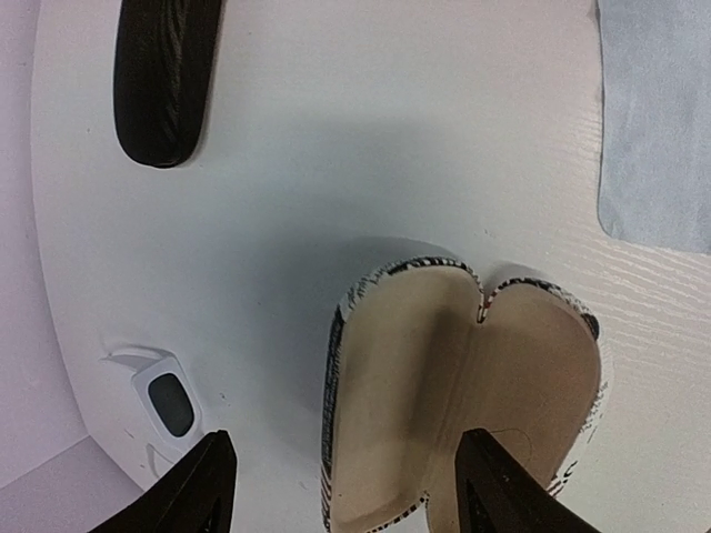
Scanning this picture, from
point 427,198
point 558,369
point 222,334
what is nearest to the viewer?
point 558,369

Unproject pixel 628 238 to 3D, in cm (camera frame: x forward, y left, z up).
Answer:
(11.2, -10.3, 0.8)

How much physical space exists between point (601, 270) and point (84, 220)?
382 mm

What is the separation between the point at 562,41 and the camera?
0.10 m

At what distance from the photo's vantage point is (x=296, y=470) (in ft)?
0.77

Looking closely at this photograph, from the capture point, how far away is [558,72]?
0.357ft

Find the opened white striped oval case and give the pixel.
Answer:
(467,389)

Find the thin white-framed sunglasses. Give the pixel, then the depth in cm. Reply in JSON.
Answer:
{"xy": [167, 400], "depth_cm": 24.9}

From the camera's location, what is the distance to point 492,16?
113 millimetres

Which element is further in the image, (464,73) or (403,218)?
(403,218)

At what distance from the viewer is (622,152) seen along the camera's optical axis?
0.10 meters

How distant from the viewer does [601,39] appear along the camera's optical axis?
9.7cm

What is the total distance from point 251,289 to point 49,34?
0.38 meters

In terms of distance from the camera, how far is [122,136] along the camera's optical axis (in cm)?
18.3

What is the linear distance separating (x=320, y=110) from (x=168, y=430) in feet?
0.79

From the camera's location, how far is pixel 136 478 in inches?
17.84

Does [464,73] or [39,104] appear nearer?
[464,73]

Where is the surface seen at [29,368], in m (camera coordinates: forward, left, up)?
(0.420, 0.480, -0.164)

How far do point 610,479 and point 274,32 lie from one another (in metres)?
0.27

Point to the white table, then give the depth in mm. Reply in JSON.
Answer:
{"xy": [333, 167], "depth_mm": 162}
